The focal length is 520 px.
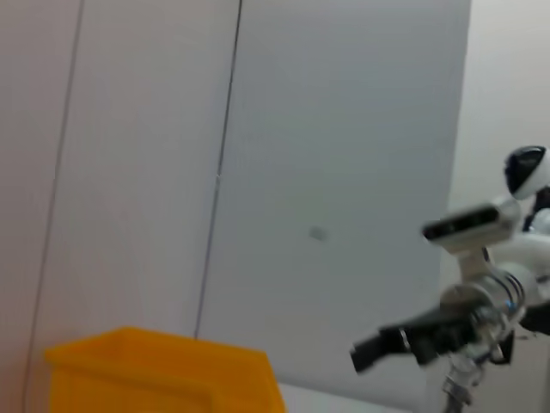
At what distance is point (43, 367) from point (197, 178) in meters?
0.36

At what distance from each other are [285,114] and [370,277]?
1.076 ft

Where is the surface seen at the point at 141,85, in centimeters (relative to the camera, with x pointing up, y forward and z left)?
(15.7, 66.8, 16.2)

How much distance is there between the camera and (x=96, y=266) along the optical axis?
612 millimetres

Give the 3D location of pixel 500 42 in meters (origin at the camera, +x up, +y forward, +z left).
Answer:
(0.642, 2.041, -0.892)

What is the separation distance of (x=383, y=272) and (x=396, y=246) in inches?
1.88

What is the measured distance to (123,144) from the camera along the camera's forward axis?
64.2 centimetres

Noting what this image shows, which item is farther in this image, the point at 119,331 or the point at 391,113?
the point at 391,113

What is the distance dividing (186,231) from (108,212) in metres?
0.18

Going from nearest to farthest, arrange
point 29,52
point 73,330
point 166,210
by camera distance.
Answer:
point 29,52
point 73,330
point 166,210

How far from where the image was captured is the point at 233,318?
95.1cm

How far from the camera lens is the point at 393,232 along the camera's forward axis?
87.1 cm

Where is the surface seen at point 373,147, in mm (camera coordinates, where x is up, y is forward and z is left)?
(105, 895, -178)

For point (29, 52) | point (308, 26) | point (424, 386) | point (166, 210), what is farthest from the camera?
point (308, 26)

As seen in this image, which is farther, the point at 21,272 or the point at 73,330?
the point at 73,330

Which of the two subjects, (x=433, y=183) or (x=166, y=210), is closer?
(x=166, y=210)

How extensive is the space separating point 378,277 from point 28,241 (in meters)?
0.55

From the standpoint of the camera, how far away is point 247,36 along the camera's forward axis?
3.247 feet

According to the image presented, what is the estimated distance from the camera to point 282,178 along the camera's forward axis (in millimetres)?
946

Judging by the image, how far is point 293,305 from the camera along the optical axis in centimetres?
91.6

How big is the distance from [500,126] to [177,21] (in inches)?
63.76

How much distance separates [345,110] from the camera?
0.92 m

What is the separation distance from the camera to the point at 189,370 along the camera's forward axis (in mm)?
615
